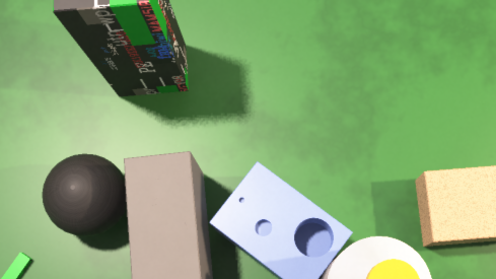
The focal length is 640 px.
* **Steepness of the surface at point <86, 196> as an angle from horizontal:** 22 degrees
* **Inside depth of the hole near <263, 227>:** 0.7 centimeters
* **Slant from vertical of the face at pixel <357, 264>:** 31 degrees
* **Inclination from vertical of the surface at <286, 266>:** 90 degrees
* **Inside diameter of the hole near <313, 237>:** 3.0 centimeters
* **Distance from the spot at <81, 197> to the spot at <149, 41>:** 12.8 centimeters
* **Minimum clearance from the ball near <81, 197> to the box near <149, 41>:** 6.2 centimeters
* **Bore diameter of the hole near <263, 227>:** 1.3 centimeters
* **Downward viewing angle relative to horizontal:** 75 degrees
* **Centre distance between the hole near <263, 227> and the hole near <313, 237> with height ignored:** 3.9 centimeters
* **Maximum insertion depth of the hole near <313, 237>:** 2.9 centimeters
